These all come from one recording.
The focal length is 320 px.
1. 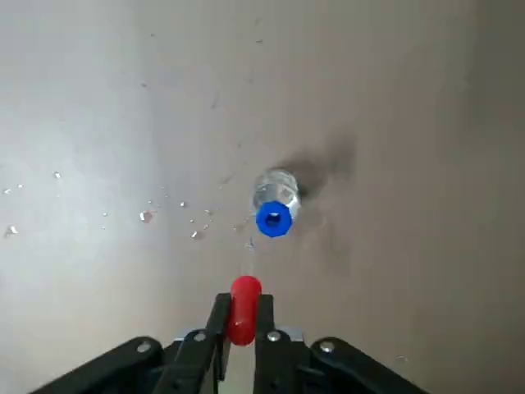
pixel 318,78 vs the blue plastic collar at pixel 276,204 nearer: the blue plastic collar at pixel 276,204
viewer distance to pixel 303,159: 39.8 centimetres
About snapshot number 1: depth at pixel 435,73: 36.1 centimetres
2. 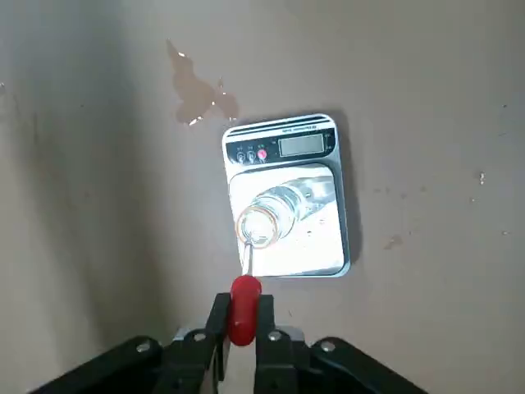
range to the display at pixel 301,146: 38.5 centimetres
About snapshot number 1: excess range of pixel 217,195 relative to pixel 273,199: 9.3 centimetres
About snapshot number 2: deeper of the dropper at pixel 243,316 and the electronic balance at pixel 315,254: the electronic balance
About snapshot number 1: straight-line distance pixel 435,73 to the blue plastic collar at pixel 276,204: 24.3 centimetres
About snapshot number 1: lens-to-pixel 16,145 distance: 40.2 centimetres
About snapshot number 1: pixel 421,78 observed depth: 36.3 centimetres
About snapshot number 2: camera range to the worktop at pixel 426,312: 40.2 centimetres
